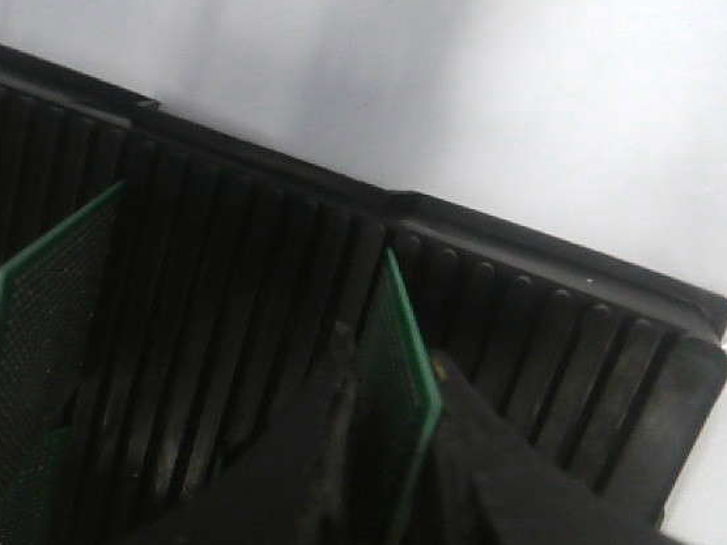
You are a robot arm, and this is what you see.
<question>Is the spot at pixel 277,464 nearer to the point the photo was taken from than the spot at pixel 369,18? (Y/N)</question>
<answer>Y</answer>
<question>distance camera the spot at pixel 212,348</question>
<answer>174 millimeters</answer>
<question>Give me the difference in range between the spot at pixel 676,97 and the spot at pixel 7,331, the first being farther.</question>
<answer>60 millimeters</answer>
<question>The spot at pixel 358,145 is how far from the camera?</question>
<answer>192 millimeters</answer>
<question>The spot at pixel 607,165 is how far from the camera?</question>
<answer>177 millimeters</answer>
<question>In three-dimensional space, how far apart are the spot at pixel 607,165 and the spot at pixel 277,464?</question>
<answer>135 millimeters</answer>
